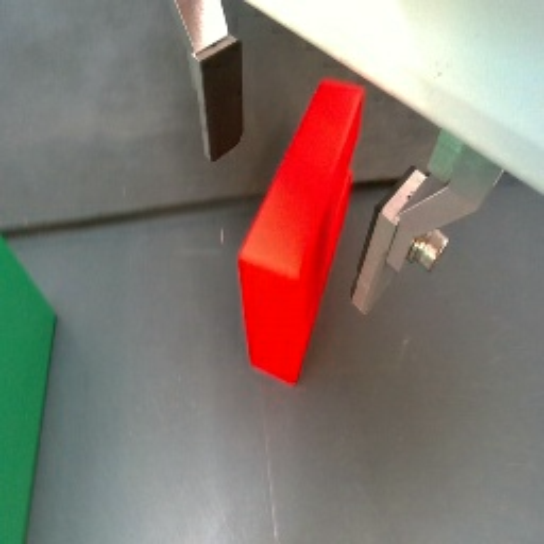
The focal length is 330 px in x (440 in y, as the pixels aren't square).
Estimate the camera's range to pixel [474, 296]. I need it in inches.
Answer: approx. 7.2 inches
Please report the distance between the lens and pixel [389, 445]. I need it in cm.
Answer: approx. 14.6 centimetres
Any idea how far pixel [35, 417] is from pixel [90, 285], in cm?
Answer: approx. 6.3 centimetres
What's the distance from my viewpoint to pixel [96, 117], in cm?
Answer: approx. 20.6 centimetres
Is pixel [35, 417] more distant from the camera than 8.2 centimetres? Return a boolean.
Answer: true
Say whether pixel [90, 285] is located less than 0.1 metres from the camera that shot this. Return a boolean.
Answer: false
